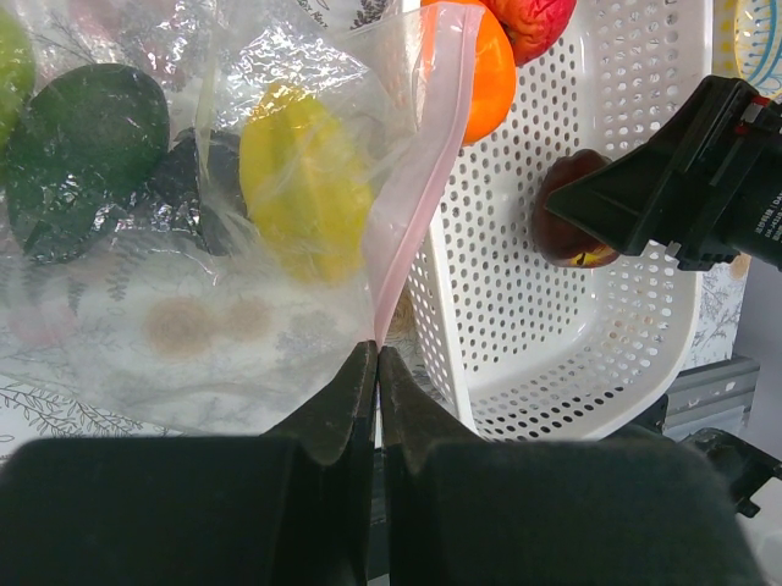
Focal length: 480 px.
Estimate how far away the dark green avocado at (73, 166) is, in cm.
24.5
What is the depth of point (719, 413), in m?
0.62
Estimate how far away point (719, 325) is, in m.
0.57
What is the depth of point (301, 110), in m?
0.19
